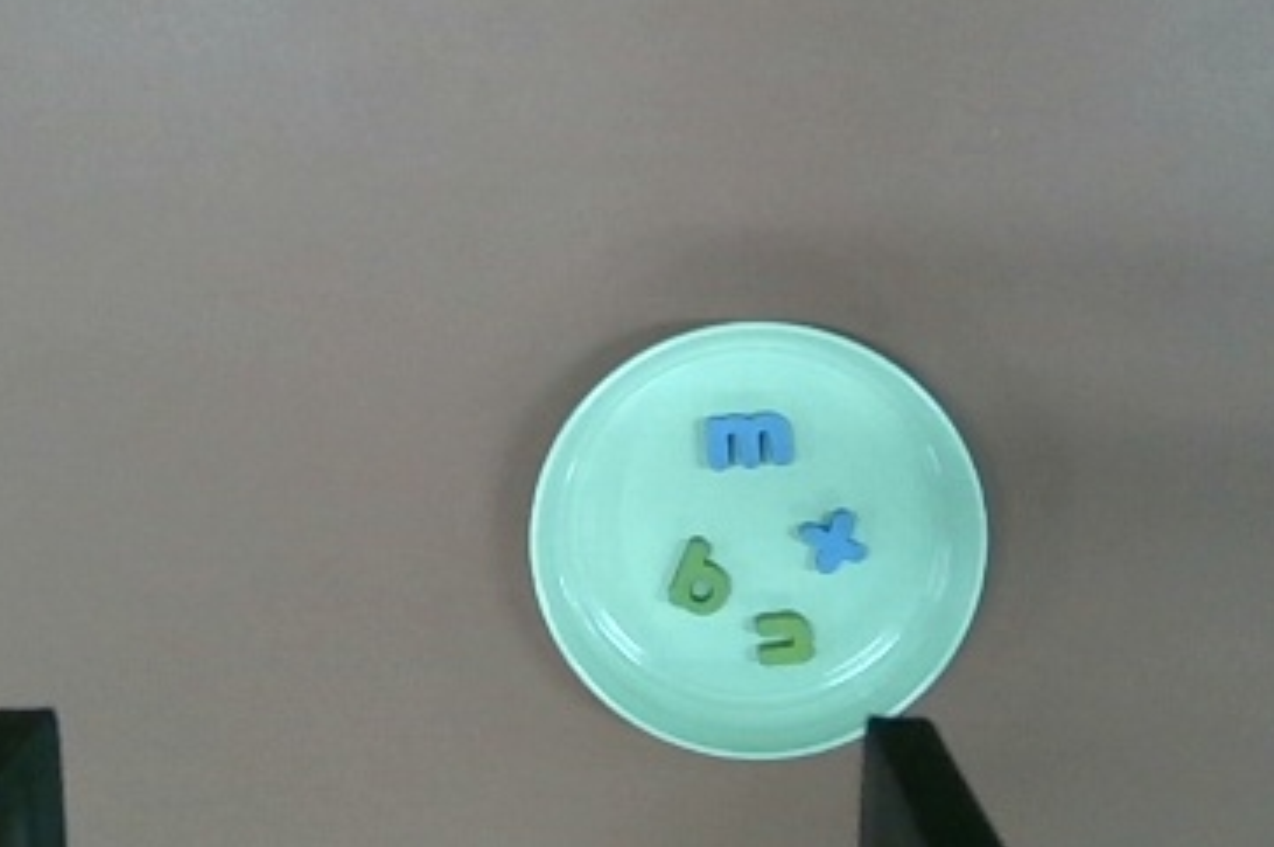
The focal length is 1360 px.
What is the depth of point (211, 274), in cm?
62.0
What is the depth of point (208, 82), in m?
0.61
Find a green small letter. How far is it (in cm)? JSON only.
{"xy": [789, 635], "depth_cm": 61.7}
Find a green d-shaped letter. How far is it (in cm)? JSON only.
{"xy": [701, 582], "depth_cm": 61.8}
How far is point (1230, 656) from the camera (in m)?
0.62
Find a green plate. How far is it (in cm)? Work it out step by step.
Pixel: (757, 530)
Opposite edges: (533, 540), (985, 540)
Span in the image = 985 - 533 = 452 px
Physical span ≈ 19.8 cm
Distance = focal length × physical span / span in the image = 1360 × 19.8 / 452 = 59.6 cm
